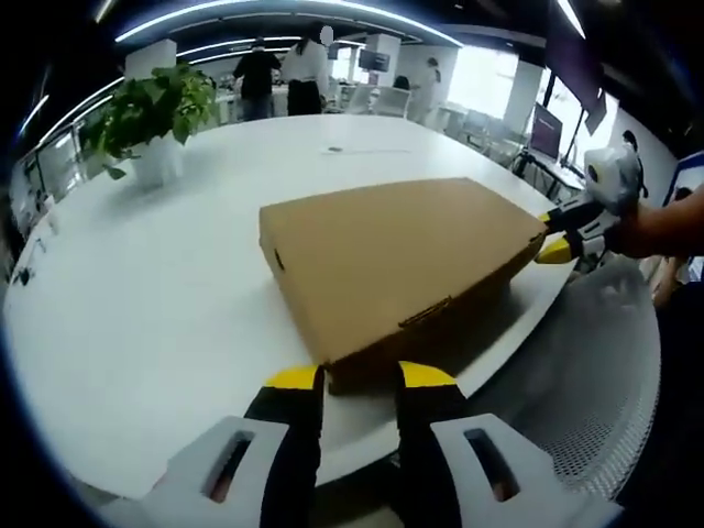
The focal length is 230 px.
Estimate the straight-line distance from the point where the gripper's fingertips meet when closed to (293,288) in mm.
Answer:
51

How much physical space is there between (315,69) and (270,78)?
0.72 meters

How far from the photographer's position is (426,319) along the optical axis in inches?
4.99

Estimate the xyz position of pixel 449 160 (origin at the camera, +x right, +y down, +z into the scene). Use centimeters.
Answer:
(29.3, -33.9, 67.7)

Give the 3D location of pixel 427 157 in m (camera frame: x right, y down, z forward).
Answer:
(0.205, -0.323, 0.647)

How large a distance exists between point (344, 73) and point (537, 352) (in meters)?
5.80

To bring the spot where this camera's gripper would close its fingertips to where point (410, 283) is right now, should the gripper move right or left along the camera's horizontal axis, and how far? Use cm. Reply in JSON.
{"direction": "right", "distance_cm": 3.3}

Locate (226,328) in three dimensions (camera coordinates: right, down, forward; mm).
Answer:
(-137, 67, 201)

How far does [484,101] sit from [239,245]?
17.952 feet

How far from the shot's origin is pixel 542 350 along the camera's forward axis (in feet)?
0.72

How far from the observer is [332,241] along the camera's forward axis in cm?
16.1

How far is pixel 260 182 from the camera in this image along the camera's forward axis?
415 mm

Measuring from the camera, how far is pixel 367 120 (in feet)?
3.19

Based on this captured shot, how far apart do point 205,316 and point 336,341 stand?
0.605ft

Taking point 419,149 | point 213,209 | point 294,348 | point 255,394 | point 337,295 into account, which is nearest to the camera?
point 337,295

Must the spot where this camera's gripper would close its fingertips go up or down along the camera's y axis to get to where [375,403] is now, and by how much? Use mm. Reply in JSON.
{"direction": "down", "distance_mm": 71}

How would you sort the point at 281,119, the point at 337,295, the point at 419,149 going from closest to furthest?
the point at 337,295 < the point at 419,149 < the point at 281,119

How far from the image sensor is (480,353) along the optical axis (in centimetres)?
21.6

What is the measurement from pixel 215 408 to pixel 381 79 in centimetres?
439.4

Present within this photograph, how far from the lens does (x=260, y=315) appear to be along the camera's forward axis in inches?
8.62

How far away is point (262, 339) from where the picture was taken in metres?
0.20

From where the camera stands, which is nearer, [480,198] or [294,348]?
[294,348]

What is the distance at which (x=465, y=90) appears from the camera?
3.69 m

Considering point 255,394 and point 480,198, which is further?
point 480,198

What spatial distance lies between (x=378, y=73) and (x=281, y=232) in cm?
421.6

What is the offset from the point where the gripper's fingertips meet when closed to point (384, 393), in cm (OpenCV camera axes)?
(2.3, 6.5, 5.7)

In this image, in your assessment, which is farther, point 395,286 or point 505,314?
point 505,314
